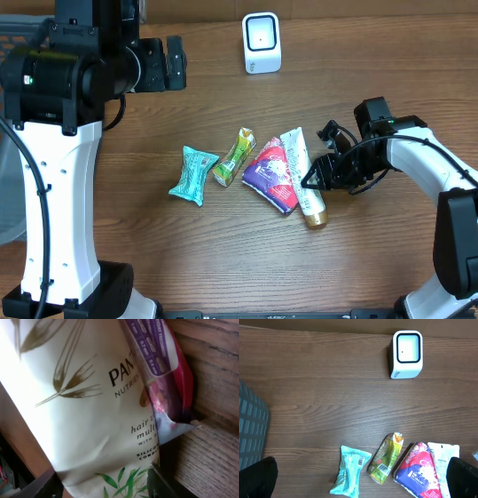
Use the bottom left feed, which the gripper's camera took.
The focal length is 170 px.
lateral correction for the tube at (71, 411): Left: 14 millimeters
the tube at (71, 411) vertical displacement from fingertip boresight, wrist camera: Up: 41 millimeters
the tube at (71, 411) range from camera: 70 millimeters
